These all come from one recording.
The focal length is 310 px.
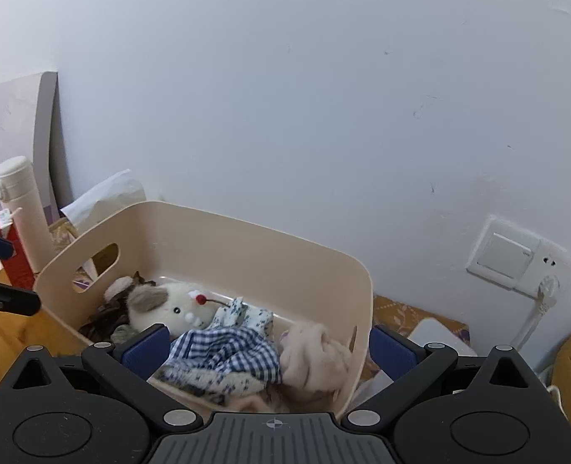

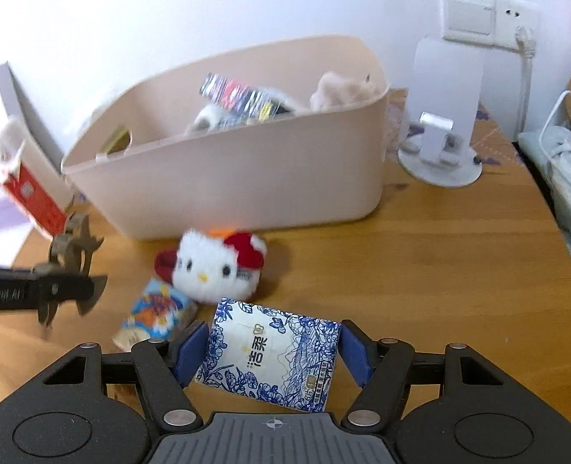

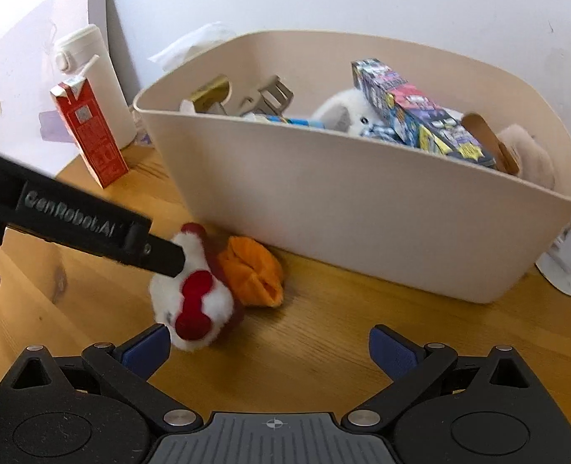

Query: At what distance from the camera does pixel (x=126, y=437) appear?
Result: 4.3 centimeters
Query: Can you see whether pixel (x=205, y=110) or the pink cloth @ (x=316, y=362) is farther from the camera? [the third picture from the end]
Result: pixel (x=205, y=110)
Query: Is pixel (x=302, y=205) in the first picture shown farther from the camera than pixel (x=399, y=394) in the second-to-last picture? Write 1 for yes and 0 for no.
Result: 1
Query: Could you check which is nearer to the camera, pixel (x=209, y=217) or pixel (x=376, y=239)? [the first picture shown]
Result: pixel (x=209, y=217)
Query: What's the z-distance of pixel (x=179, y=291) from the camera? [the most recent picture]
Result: 15.8 centimeters
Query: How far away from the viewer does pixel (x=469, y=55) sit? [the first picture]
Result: 22.3 centimeters
